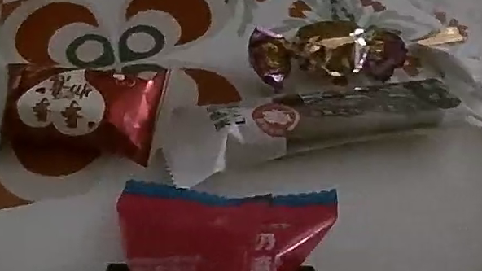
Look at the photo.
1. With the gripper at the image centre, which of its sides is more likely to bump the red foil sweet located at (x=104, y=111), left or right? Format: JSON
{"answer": "left"}
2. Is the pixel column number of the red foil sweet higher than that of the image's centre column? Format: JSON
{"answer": "no"}
